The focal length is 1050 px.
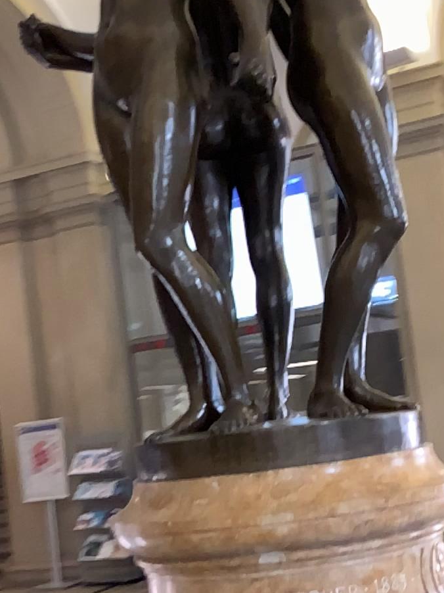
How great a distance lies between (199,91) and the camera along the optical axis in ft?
5.16

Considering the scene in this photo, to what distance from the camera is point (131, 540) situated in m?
1.49

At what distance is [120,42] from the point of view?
4.99 ft

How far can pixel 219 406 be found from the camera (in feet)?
4.86

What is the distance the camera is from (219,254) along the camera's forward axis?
1647 mm

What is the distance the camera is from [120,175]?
1503mm

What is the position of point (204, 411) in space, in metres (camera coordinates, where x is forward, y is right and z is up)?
(1.48, -0.02, -0.16)

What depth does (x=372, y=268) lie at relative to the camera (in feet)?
4.84

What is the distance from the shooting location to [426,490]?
1.41m

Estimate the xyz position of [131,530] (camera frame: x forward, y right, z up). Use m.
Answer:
(1.48, -0.13, -0.33)

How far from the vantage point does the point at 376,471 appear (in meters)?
1.38

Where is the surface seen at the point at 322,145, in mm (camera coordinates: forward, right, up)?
(1511, 145, 216)
